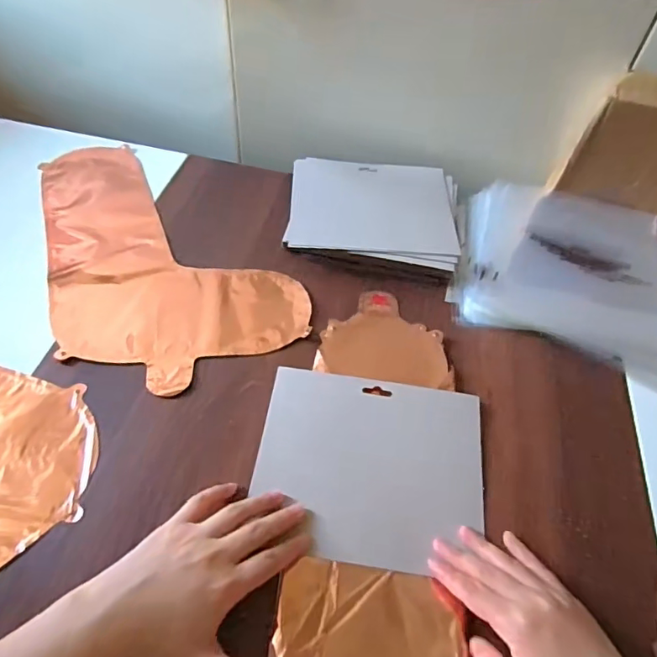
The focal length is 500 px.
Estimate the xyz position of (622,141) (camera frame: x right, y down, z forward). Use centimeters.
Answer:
(33.2, -21.2, 56.9)

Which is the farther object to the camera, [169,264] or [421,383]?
[169,264]

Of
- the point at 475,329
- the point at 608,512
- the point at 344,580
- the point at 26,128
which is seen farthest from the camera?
the point at 26,128

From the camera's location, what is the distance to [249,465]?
43.1 centimetres

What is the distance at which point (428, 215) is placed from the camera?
2.055ft

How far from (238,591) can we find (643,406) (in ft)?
1.357

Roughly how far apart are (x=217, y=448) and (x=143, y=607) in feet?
0.457

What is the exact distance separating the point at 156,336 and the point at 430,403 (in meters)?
0.280

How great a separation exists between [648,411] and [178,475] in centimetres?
44.5

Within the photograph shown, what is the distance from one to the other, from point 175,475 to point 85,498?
71mm

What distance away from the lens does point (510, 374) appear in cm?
50.8

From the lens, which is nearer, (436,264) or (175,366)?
(175,366)

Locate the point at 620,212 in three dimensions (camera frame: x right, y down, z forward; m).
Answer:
(0.372, -0.147, 0.640)

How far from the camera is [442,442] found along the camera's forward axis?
0.453 metres

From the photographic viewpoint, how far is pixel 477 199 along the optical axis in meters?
0.644

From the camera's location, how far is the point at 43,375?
47.5 centimetres

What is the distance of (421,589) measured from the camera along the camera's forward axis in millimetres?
377

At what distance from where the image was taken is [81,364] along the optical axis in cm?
48.2

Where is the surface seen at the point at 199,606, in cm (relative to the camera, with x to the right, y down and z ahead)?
(-8.4, 18.2, 32.9)

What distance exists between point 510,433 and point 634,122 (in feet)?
1.203

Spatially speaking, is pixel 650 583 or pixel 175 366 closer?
pixel 650 583

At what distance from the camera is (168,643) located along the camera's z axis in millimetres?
317

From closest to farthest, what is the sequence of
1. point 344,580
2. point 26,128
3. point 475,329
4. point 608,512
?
point 344,580 < point 608,512 < point 475,329 < point 26,128
